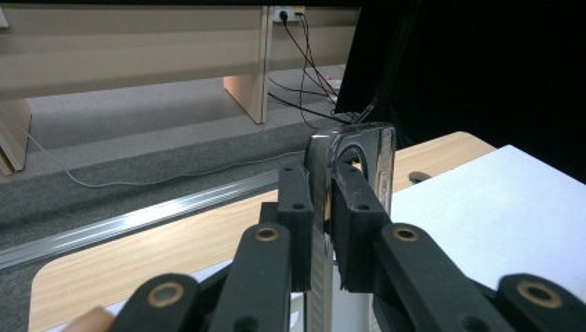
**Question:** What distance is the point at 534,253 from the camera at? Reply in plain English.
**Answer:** It's about 389 mm away.

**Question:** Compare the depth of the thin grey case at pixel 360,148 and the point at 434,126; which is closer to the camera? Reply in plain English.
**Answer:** The thin grey case at pixel 360,148 is in front.

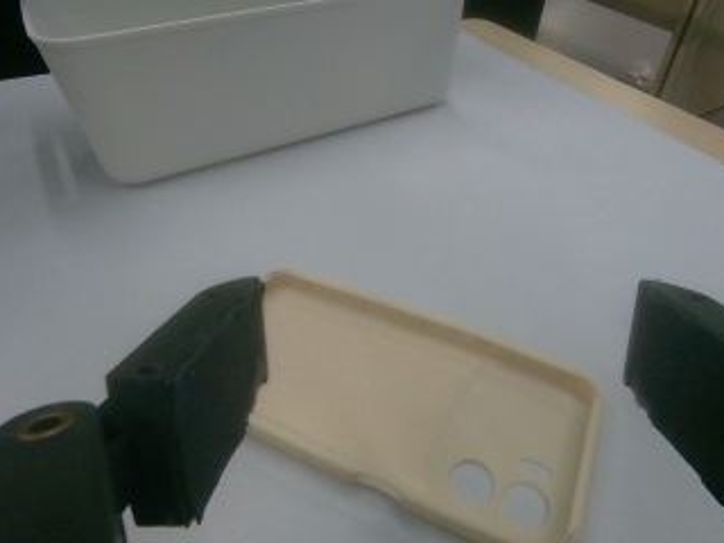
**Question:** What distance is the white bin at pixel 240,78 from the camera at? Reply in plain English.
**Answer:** It's about 308 mm away.

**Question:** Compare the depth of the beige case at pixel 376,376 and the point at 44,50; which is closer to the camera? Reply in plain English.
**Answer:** The beige case at pixel 376,376 is in front.

